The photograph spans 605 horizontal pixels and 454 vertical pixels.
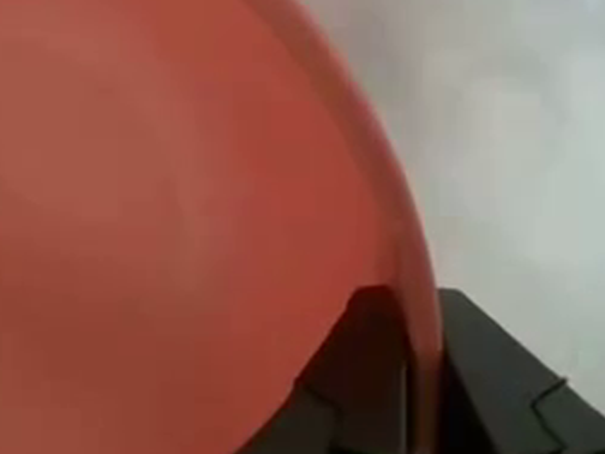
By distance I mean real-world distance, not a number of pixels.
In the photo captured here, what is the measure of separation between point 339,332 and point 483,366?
0.017 meters

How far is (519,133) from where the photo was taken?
0.532 feet

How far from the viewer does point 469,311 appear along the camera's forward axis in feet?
0.316

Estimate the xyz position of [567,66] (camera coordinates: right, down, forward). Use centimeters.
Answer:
(5.4, -3.3, 15.5)

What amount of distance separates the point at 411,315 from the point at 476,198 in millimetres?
81

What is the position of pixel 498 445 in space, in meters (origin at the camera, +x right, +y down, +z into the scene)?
(0.016, 0.018, 0.064)

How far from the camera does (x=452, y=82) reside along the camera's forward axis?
0.156 m

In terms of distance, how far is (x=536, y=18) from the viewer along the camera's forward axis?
15.1 cm

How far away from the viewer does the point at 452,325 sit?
9.0cm

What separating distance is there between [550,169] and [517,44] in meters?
0.030

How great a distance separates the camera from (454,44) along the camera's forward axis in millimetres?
152

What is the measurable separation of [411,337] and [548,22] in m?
0.089

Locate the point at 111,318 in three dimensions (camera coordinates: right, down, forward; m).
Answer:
(-0.035, 0.016, 0.142)

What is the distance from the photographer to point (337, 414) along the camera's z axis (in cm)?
7.0

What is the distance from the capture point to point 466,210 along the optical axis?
0.559 feet

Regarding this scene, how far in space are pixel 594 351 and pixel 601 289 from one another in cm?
1.8

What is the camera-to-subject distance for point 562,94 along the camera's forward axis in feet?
0.520

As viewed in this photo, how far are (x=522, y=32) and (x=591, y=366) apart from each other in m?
0.089
